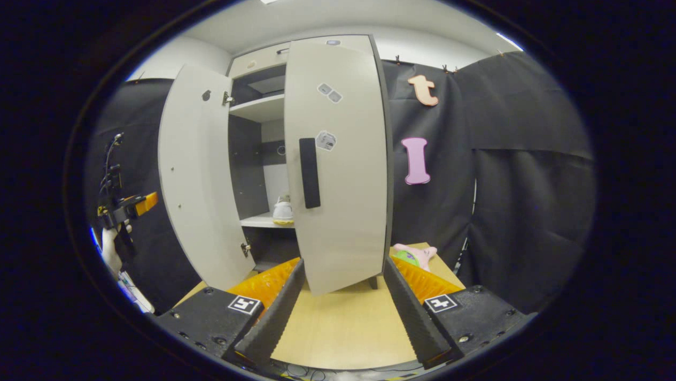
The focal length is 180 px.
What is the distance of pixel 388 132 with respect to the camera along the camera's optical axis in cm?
42.2

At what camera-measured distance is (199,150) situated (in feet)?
1.076

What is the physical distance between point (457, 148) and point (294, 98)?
102.5 cm

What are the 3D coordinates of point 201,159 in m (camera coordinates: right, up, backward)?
(-0.364, 0.096, -0.338)

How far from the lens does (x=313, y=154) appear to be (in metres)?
0.329

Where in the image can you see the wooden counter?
(343, 325)

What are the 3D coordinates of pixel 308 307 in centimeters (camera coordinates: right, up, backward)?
(-10.7, -46.6, -46.1)

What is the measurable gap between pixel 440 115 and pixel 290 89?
97.4cm

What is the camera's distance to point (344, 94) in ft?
1.125

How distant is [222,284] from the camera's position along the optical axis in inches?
13.26

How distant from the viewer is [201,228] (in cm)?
32.3

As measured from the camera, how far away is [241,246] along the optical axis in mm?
490

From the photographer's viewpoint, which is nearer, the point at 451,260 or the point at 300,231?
the point at 300,231

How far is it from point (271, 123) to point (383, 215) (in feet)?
2.136

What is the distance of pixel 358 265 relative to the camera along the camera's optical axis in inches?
18.11

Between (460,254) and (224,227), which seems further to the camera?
(460,254)

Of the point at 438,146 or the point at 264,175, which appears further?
the point at 438,146

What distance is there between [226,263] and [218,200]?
21.9 centimetres
